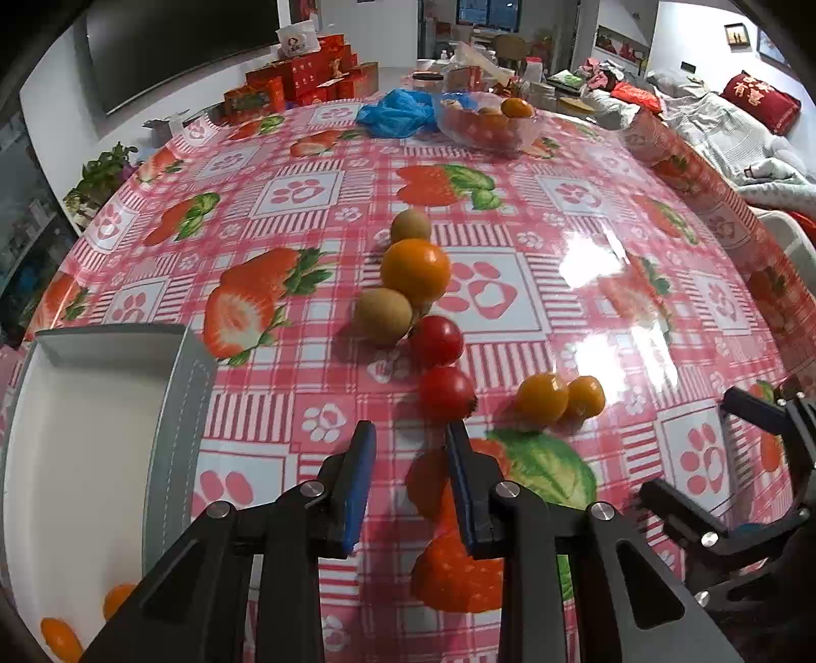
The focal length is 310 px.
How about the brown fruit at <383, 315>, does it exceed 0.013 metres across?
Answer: Yes.
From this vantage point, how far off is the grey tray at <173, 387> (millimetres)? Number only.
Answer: 105
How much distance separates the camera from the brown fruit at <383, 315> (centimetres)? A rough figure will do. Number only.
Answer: 14
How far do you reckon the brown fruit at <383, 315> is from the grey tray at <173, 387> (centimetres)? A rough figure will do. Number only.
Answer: 10
